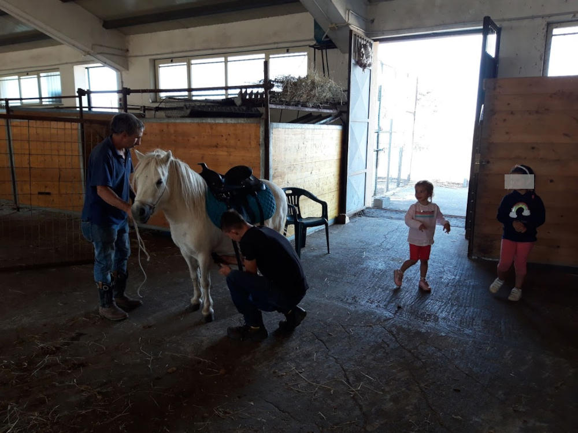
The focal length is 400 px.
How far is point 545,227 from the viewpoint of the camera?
413cm

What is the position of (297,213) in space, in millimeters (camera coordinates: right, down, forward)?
(110, -39, 4902)

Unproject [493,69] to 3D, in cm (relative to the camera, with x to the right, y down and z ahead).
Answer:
(287, -207, 561)

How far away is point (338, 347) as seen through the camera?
267 cm

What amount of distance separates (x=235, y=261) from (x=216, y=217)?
353 mm

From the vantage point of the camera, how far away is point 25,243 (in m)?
5.06

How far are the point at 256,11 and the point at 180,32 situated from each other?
2.20m

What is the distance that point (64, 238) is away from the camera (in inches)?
210

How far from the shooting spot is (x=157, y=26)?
8930 millimetres

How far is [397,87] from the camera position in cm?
820

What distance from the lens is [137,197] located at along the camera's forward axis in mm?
2602

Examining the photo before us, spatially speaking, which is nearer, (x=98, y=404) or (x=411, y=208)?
(x=98, y=404)

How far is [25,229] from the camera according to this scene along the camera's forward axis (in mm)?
5707

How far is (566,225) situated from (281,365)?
3378 millimetres

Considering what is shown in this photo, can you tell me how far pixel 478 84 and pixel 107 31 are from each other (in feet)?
27.5

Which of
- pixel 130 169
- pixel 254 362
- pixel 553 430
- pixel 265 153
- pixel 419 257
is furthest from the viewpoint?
pixel 265 153

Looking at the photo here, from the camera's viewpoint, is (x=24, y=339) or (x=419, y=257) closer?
(x=24, y=339)

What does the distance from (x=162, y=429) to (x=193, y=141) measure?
12.0 feet

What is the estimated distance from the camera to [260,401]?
2129mm

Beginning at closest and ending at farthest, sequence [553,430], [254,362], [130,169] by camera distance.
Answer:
1. [553,430]
2. [254,362]
3. [130,169]

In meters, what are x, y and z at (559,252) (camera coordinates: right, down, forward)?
(2.79, 0.37, 4.11)

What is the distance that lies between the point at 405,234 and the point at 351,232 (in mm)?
754

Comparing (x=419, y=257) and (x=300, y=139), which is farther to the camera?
(x=300, y=139)
